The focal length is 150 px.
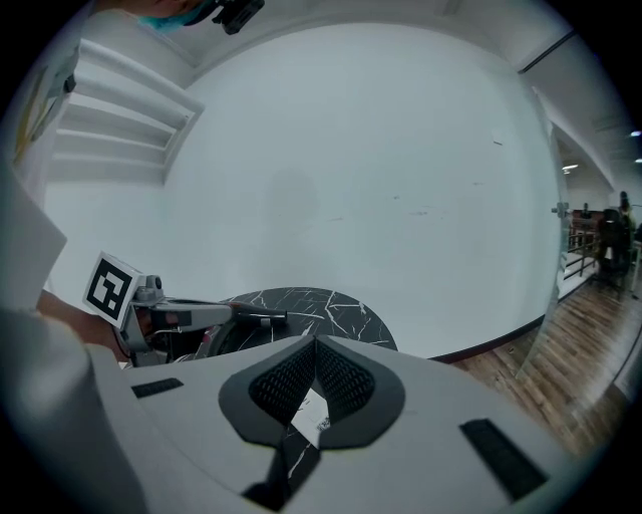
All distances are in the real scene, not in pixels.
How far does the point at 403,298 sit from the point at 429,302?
0.151 metres

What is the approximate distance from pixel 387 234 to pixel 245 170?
0.756 metres

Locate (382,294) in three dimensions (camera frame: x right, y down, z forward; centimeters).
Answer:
(29.4, 16.4, 68.1)

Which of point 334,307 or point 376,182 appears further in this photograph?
point 376,182

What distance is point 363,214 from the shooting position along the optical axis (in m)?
0.622

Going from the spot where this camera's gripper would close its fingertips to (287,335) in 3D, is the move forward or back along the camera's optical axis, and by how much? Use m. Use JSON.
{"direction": "forward", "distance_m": 0.261}

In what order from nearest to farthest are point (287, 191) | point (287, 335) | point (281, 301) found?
1. point (287, 335)
2. point (281, 301)
3. point (287, 191)

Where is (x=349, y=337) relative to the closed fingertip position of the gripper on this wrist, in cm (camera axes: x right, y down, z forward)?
(7.5, 13.1, 22.6)

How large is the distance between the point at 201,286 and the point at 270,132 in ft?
3.319

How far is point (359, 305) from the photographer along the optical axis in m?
0.468

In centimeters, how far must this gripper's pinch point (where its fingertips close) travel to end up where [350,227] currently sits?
58.7

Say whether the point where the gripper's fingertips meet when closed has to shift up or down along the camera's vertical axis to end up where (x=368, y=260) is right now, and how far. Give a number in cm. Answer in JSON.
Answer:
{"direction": "up", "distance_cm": 5.1}

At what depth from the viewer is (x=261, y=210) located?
0.688 metres

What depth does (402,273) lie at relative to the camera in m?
0.646

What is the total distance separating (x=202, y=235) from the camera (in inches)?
30.36

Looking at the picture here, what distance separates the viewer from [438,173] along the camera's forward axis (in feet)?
1.709

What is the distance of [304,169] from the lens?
0.617m

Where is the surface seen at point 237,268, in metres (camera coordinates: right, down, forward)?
(-0.462, 0.047, 0.776)

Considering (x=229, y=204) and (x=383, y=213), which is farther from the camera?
(x=229, y=204)

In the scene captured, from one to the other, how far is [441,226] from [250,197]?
3.018 ft

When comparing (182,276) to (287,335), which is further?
(182,276)

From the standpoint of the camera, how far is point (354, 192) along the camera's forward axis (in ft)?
1.995

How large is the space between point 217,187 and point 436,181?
3.614ft

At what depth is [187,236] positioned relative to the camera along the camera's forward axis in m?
0.793

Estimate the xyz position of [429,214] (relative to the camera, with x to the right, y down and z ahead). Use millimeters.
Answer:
(483, -203, 571)

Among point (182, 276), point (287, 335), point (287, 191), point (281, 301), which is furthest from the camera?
point (182, 276)

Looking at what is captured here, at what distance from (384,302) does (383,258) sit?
0.719 feet
